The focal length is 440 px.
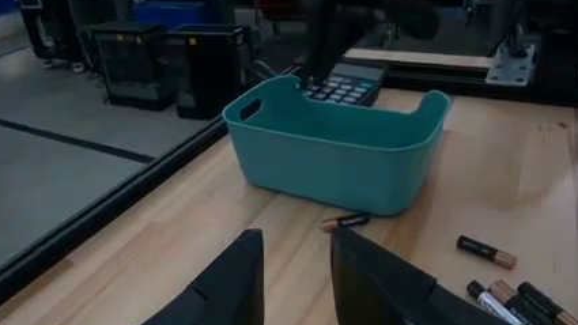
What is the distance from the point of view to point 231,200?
0.449 m

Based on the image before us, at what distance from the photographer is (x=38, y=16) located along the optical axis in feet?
11.409

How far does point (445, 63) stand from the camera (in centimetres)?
72.7

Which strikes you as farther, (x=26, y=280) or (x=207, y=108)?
(x=207, y=108)

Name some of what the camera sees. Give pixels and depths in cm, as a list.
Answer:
- teal bin (336, 150): 37.9 cm
- desk (222, 216): 42.4 cm

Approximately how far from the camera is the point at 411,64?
72.3cm

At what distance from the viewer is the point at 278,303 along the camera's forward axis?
0.326m

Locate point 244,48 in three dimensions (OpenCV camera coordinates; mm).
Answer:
(-256, -637, 2463)

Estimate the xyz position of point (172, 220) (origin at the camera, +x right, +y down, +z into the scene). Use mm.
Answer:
(-115, 57, 423)

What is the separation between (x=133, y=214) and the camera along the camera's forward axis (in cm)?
43.5

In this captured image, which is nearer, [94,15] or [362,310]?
[362,310]

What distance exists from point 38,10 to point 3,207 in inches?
85.61

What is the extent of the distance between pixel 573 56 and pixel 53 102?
10.697 feet

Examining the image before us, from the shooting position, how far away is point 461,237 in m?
0.372

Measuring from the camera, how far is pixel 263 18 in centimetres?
367.5

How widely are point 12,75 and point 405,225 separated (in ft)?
14.002

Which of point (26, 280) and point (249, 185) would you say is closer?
point (26, 280)

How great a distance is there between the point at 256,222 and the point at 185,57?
2.261 m
